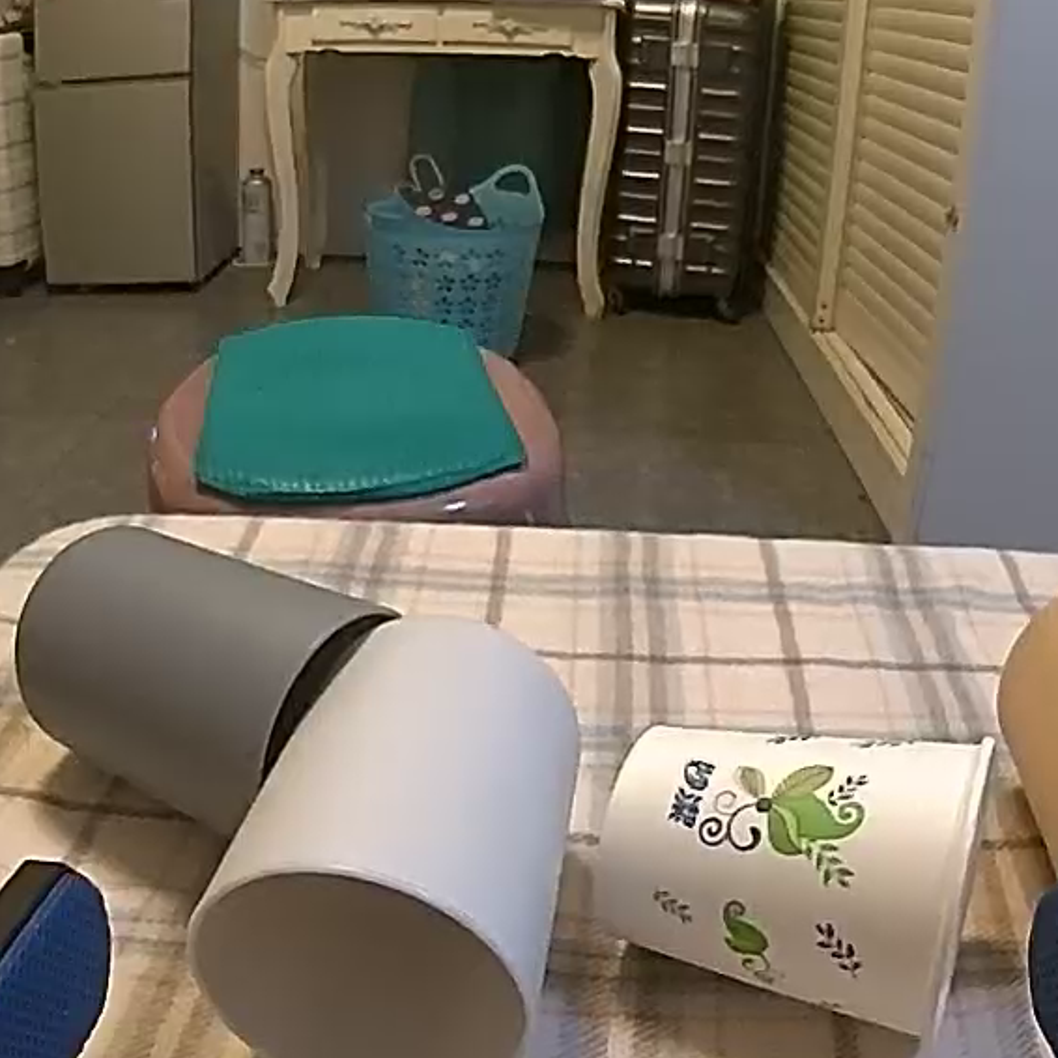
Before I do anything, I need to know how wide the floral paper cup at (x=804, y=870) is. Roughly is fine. I'd say 56 millimetres.
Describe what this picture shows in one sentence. A grey cup, a white cup and a white cup with a green plant design lie on their sides on a plaid cloth, with a green-cushioned stool, a blue basket and a suitcase in the room behind.
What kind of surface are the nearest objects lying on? A plaid cloth
